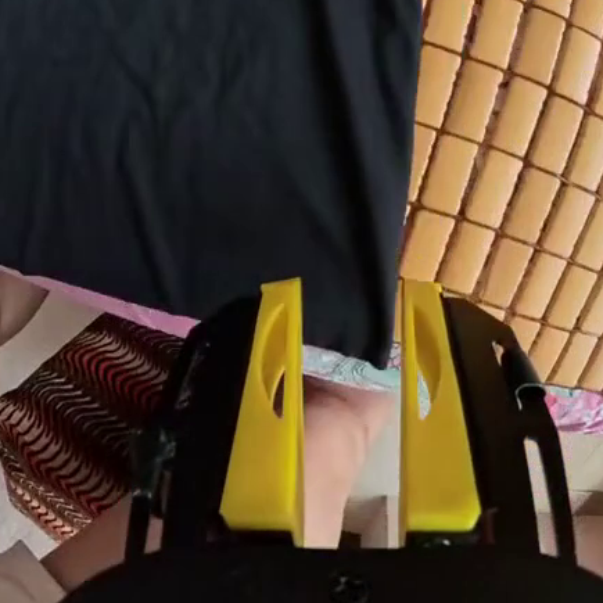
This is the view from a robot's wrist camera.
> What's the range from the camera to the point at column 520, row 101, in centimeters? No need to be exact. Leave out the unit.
15
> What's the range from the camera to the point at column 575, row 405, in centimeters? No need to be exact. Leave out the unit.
21
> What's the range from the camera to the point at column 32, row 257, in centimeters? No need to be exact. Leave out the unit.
23
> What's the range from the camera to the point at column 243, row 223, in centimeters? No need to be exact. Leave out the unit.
19
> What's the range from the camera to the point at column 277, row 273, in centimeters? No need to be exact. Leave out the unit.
20
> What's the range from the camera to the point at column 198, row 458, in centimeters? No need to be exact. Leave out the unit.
7
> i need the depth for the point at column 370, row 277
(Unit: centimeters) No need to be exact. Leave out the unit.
19
